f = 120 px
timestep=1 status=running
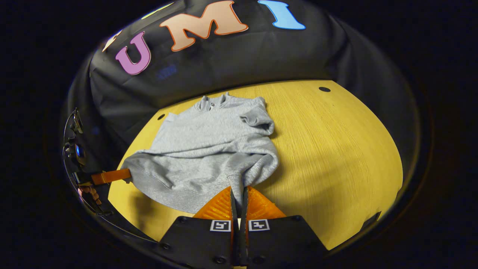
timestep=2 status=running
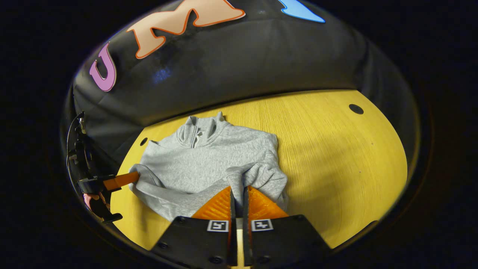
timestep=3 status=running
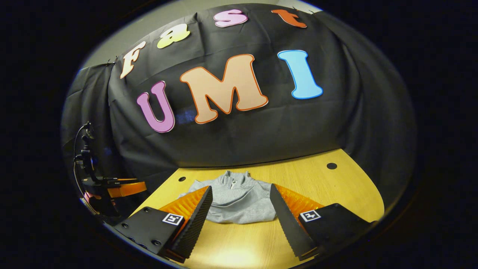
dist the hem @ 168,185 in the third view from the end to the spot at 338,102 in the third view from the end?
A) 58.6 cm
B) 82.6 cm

A

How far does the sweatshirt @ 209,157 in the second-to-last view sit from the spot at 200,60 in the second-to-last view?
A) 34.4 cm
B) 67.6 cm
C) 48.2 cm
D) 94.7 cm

A

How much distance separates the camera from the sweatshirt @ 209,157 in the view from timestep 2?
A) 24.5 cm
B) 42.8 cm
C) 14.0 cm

A

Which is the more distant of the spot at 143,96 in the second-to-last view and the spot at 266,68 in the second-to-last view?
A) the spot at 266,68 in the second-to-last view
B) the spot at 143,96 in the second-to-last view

B

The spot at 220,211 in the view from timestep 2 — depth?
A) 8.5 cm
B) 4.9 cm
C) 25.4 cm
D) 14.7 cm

A

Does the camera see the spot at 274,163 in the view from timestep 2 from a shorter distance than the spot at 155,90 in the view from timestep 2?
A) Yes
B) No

A

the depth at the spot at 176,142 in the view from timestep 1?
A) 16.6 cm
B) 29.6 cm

B

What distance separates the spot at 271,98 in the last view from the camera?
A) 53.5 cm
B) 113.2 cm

A

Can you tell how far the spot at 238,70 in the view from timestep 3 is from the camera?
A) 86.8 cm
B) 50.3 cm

B

